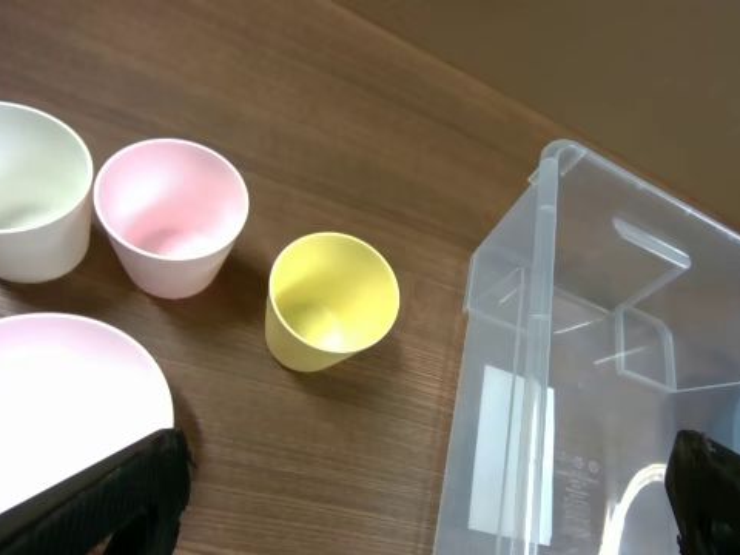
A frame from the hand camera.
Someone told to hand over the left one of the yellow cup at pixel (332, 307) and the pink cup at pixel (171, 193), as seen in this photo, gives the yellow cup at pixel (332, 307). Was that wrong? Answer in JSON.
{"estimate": "yes"}

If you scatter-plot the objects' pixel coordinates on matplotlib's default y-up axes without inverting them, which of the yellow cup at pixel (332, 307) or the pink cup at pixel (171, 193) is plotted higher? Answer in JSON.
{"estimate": "the yellow cup"}

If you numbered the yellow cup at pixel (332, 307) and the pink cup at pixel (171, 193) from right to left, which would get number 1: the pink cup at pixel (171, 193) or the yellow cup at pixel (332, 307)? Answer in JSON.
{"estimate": "the yellow cup"}

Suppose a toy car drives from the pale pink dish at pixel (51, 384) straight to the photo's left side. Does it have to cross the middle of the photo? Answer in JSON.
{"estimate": "no"}

